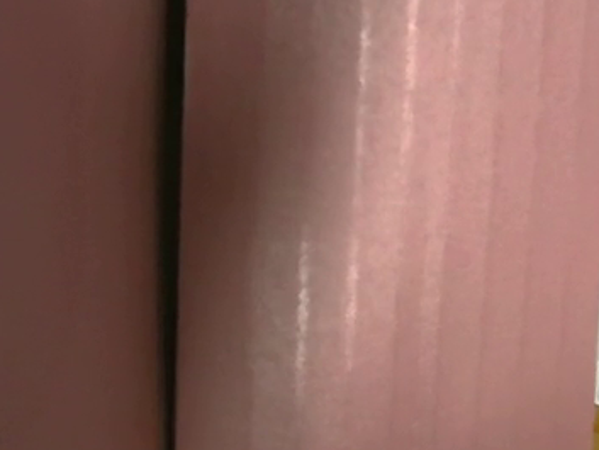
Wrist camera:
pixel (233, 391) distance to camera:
0.056 meters
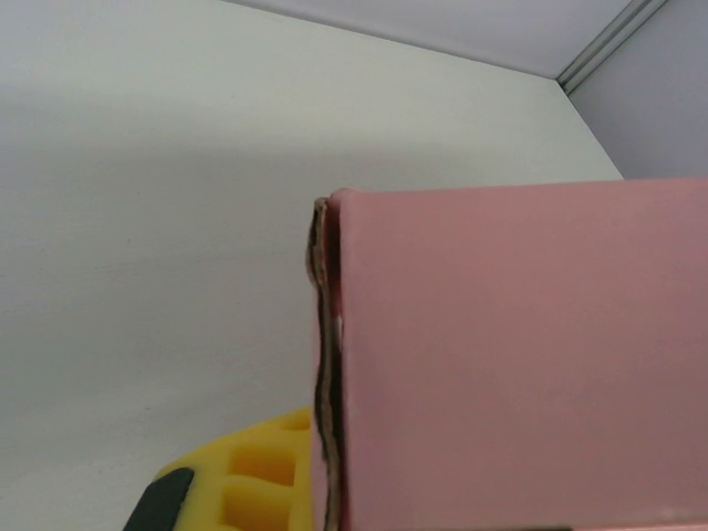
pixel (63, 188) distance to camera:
0.246 meters
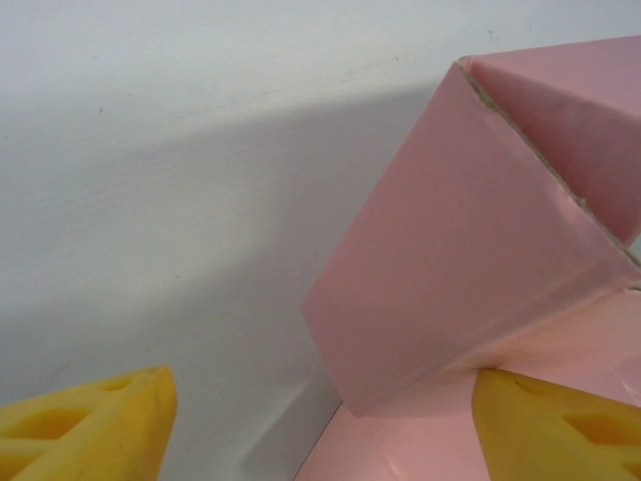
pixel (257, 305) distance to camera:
0.168 meters
